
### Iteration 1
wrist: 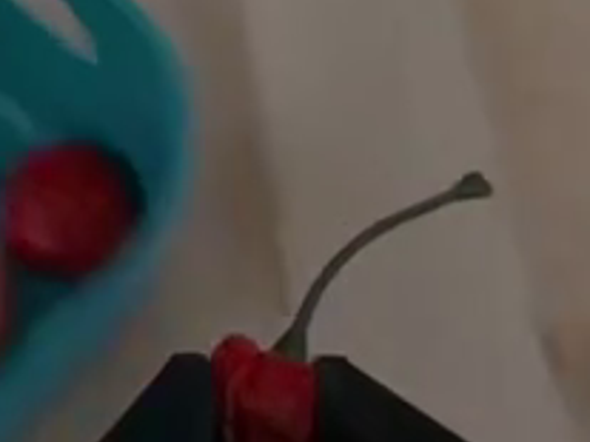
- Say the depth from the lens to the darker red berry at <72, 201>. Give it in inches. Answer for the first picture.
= 6.4

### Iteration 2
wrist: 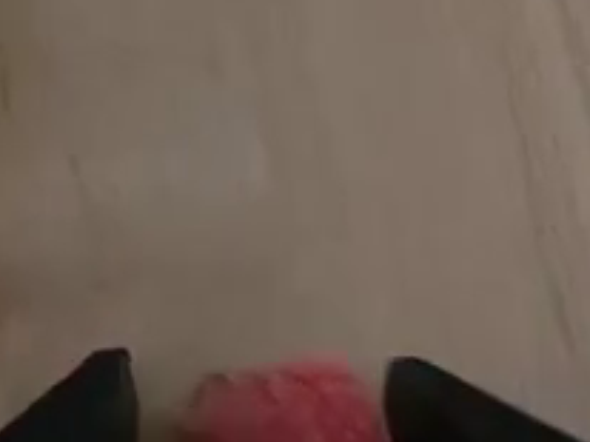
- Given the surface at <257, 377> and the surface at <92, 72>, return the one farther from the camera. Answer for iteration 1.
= surface at <92, 72>
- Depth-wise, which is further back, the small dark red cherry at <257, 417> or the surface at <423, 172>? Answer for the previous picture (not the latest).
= surface at <423, 172>
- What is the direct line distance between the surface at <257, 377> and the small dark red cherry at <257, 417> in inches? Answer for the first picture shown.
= 0.2
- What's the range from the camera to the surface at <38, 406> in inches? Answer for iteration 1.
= 6.5
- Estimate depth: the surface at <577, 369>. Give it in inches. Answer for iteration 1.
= 7.2
